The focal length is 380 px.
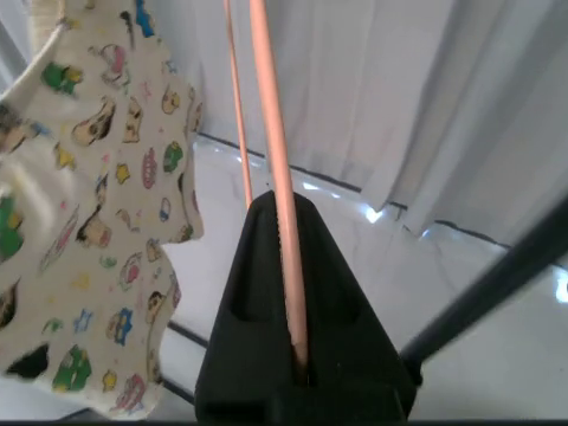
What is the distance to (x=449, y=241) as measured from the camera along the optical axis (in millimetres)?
1298

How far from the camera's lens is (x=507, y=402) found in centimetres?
105.3

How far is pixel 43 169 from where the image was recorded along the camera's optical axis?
27.2cm

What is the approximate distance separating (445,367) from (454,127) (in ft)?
2.134

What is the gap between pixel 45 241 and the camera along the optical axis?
0.280 m

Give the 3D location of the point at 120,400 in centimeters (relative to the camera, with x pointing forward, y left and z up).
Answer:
(42.0, 18.9, -21.6)

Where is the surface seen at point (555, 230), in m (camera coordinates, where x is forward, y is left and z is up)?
(0.187, -0.124, -0.008)

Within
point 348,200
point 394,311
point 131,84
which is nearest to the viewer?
point 131,84

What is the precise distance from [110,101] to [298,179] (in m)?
1.099

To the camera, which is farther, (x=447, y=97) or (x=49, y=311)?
(x=447, y=97)

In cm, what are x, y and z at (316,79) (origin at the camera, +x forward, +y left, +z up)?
(113.0, -9.1, 38.9)

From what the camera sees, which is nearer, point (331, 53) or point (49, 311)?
point (49, 311)

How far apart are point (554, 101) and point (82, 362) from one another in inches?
38.97

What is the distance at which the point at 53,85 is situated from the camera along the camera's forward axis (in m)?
0.286

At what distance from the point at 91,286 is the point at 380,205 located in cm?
104.1

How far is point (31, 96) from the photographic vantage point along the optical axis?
0.880ft

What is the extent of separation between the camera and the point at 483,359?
111.2cm

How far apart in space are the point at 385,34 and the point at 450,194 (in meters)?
0.493

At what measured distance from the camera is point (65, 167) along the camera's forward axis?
291mm

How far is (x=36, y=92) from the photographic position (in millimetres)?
272

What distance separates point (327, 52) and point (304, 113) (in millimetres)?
243

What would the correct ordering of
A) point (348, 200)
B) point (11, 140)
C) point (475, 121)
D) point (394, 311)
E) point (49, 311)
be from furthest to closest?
point (348, 200), point (394, 311), point (475, 121), point (49, 311), point (11, 140)

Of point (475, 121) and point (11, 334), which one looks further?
point (475, 121)
